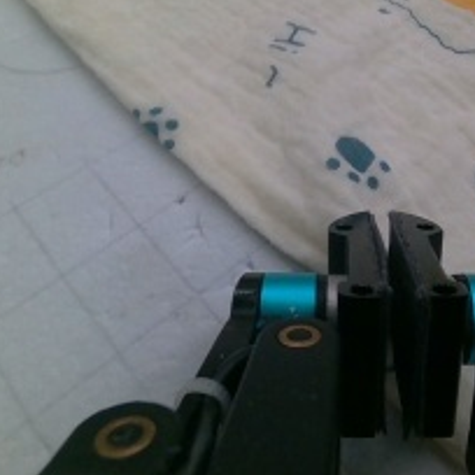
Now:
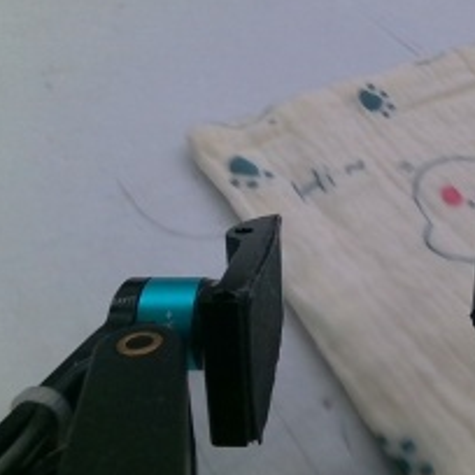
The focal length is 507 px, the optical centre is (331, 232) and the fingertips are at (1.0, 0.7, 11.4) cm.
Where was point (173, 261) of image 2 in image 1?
[21, 98]
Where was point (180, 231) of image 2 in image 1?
[25, 69]
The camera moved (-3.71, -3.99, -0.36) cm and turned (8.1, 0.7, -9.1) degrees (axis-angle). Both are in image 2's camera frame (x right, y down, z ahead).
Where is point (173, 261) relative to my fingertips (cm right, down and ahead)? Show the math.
Same point in image 1: (21, 98)
Lens distortion: small
Corrected for the turn = (21, 98) rotated by (-8.1, -0.7, 9.1) degrees = (42, 125)
Disparity in y = 125 − 261 = -136 px
Pixels from centre = 125 − 232 = -107 px
Depth = (focal length × move down − pixels from centre × move ahead) ÷ disparity = (507 × (-3.99) − (-107) × (-0.36)) ÷ (-136) = (-2022.93 − 38.52) ÷ (-136) = -2061.45 ÷ (-136) = 15.2 cm
Right of the camera = (x − centre x) × depth ÷ focal length = (173 − 331) × 15.2 ÷ 507 = -4.7 cm
Down from the camera = (y − centre y) × depth ÷ focal length = (261 − 232) × 15.2 ÷ 507 = 0.9 cm
From the fingertips = (right, down, depth) − fingertips = (-4.7, 0.9, 15.2) − (1.0, 0.7, 11.4) = (-5.7, 0.2, 3.8) cm
Would closing now pinch that exact spot? no
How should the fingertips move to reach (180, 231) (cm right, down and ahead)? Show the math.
Same point in image 1: (25, 69)
Lens distortion: small
Corrected for the turn = (25, 69) rotated by (-8.1, -0.7, 9.1) degrees = (52, 99)
Disparity in y = 99 − 231 = -132 px
Pixels from centre = 99 − 232 = -133 px
Depth = (focal length × move down − pixels from centre × move ahead) ÷ disparity = (507 × (-3.99) − (-133) × (-0.36)) ÷ (-132) = (-2022.93 − 47.88) ÷ (-132) = -2070.81 ÷ (-132) = 15.7 cm
Right of the camera = (x − centre x) × depth ÷ focal length = (180 − 331) × 15.7 ÷ 507 = -4.7 cm
Down from the camera = (y − centre y) × depth ÷ focal length = (231 − 232) × 15.7 ÷ 507 = 0.0 cm
From the fingertips = (right, down, depth) − fingertips = (-4.7, 0.0, 15.7) − (1.0, 0.7, 11.4) = (-5.7, -0.7, 4.3) cm
Would closing now pinch that exact spot? no
